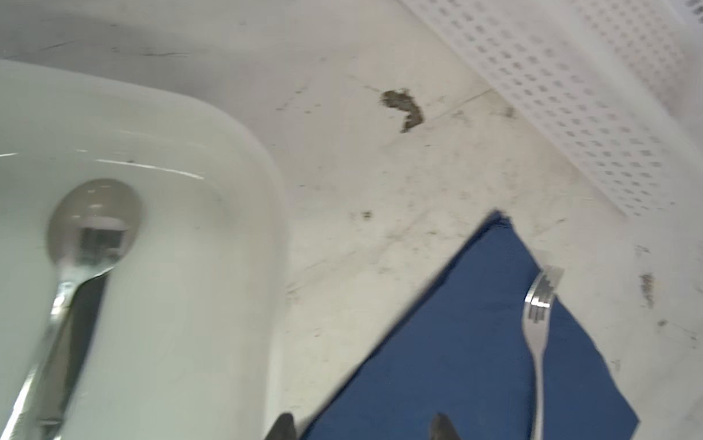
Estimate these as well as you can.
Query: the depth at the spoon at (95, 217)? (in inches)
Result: In camera coordinates, the spoon at (95, 217) has a depth of 7.8 in.
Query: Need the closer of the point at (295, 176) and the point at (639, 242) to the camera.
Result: Of the point at (639, 242) and the point at (295, 176), the one nearer the lens is the point at (295, 176).
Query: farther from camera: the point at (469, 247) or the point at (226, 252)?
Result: Of the point at (469, 247) and the point at (226, 252), the one with the larger depth is the point at (469, 247).
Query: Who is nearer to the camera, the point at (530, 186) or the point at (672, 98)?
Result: Comparing the point at (530, 186) and the point at (672, 98), the smaller distance from the camera belongs to the point at (530, 186).
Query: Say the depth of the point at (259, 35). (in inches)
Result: The estimated depth of the point at (259, 35) from the camera is 9.1 in.
